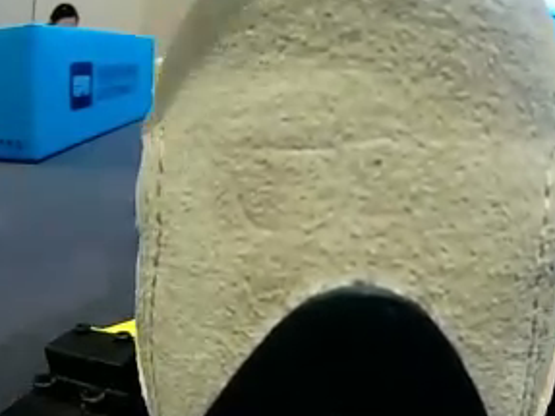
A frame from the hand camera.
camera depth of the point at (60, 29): 377 mm
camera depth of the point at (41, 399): 62 mm
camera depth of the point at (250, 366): 50 mm
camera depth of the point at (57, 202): 278 mm
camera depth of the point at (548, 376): 51 mm
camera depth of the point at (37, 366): 124 mm
